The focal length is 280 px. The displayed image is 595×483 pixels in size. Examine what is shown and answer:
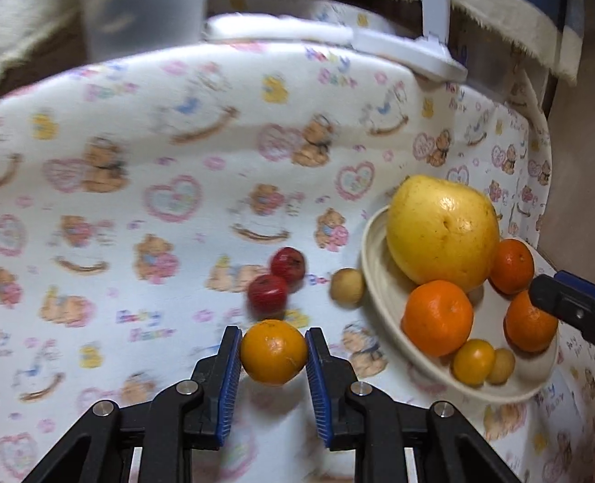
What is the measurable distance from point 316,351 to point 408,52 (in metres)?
0.21

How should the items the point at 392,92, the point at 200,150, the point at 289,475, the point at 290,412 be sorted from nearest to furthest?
the point at 289,475
the point at 290,412
the point at 200,150
the point at 392,92

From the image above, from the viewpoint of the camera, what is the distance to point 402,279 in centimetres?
20.1

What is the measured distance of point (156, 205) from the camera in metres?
0.16

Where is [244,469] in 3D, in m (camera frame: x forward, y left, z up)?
(0.099, 0.023, -0.108)

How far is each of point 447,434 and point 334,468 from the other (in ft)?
0.27

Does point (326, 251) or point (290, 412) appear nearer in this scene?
point (290, 412)

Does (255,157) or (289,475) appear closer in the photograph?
(289,475)

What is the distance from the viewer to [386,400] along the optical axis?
0.07m

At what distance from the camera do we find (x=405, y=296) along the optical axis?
19.0cm

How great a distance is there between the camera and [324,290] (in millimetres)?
191

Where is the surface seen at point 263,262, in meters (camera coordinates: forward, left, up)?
(0.198, 0.024, -0.015)

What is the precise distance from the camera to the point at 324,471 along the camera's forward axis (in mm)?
102

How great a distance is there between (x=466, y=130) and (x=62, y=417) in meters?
0.39

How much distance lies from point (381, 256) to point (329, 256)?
0.04 metres

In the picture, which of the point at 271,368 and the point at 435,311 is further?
the point at 435,311

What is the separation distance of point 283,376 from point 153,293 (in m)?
0.11

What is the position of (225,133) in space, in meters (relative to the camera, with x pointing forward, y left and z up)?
(0.150, 0.040, 0.063)

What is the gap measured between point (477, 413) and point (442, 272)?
0.321 ft

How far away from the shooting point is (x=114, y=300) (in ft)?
0.51

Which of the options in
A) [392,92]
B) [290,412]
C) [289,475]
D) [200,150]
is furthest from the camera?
[392,92]

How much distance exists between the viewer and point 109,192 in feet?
0.46

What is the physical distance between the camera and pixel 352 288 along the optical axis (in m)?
0.17
